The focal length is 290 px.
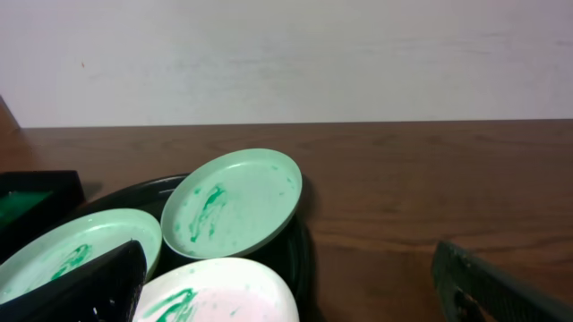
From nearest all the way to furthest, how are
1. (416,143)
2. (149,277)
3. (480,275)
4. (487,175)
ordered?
(480,275) < (149,277) < (487,175) < (416,143)

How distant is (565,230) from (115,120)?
35.08 inches

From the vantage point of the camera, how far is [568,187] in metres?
0.349

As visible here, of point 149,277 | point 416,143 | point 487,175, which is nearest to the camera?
point 149,277

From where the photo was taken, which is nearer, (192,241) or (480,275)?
(480,275)

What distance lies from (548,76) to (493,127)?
4.46 inches

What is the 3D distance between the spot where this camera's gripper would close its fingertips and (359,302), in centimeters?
20.2

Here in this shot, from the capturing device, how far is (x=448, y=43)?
0.487 meters

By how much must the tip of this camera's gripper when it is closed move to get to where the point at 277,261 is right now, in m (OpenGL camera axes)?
(-0.007, -0.072, -0.211)

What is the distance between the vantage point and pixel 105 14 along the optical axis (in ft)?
2.005

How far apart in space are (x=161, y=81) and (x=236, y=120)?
194 millimetres

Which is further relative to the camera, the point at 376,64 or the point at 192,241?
the point at 376,64

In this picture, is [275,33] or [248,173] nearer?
[248,173]

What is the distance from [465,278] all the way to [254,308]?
0.710ft

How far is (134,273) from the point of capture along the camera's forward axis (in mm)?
90

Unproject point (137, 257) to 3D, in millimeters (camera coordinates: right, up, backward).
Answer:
(-47, -31, -92)

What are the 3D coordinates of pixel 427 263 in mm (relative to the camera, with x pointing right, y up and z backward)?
(142, -103, -285)

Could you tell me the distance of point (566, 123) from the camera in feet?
1.556

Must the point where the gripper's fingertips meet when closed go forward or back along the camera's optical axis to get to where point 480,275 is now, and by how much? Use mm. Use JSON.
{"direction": "back", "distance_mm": 22}

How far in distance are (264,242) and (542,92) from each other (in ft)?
1.763

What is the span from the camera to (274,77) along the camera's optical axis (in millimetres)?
589

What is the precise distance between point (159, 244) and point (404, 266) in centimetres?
26.1

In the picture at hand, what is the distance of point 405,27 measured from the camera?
1.609 feet

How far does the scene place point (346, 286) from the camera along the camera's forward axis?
27.6cm

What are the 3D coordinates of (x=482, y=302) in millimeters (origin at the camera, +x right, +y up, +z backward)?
(50, -36, -72)

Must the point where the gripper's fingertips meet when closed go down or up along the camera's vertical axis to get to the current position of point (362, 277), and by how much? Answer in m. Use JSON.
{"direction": "down", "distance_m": 0.080}

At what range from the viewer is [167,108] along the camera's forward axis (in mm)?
698
